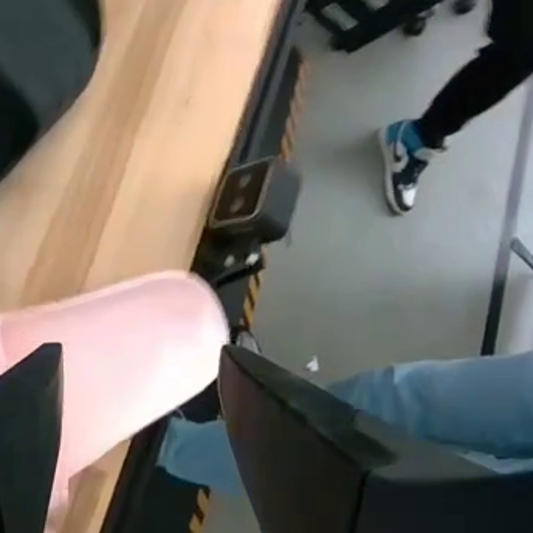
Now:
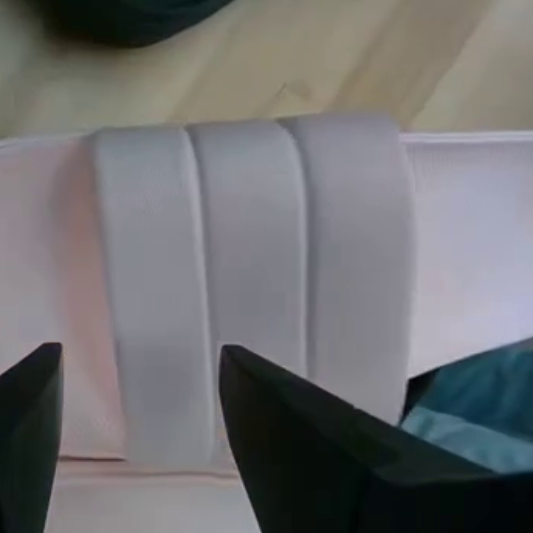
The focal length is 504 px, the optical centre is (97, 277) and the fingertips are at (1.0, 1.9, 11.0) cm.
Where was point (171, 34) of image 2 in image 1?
out of view
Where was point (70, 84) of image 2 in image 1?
out of view
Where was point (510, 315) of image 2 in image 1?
[149, 392]
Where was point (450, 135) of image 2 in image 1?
[89, 294]
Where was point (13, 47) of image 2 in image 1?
out of view
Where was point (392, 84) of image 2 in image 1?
[63, 262]
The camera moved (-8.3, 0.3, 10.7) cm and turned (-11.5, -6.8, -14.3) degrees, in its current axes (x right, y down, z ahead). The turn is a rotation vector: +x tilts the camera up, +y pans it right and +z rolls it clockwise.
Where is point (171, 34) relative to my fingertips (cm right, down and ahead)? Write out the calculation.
In image 1: out of view, so can't triangulate
Depth by eye ≈ 14.1 cm
Right of the camera = (x - centre x) × depth / focal length = (171 - 97) × 14.1 / 504 = 2.1 cm
Down from the camera = (y - centre y) × depth / focal length = (34 - 277) × 14.1 / 504 = -6.8 cm
From the fingertips = (right, down, depth) - fingertips = (2.1, -6.8, 14.1) - (1.0, 1.9, 11.0) = (1.1, -8.7, 3.1) cm
Between the fingers? no
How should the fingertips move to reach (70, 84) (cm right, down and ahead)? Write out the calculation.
In image 1: out of view, so can't triangulate
Depth by eye ≈ 15.0 cm
Right of the camera = (x - centre x) × depth / focal length = (70 - 97) × 15.0 / 504 = -0.8 cm
Down from the camera = (y - centre y) × depth / focal length = (84 - 277) × 15.0 / 504 = -5.7 cm
From the fingertips = (right, down, depth) - fingertips = (-0.8, -5.7, 15.0) - (1.0, 1.9, 11.0) = (-1.8, -7.6, 4.0) cm
Between the fingers? no
